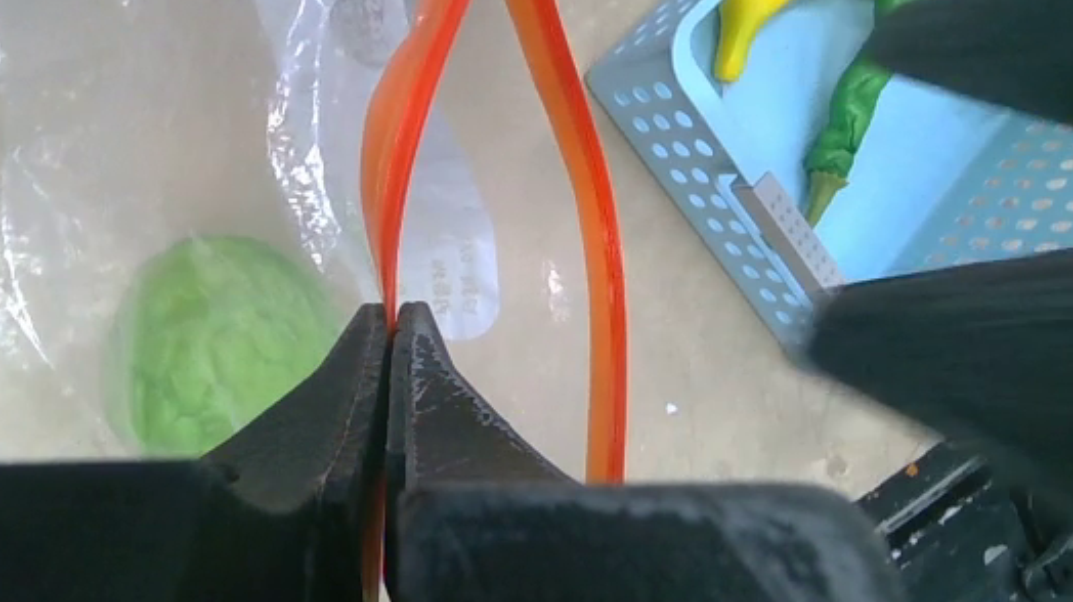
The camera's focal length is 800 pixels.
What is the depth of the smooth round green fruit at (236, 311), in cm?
22.7
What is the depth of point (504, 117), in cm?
35.3
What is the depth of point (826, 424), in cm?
40.7
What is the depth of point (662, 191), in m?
0.377
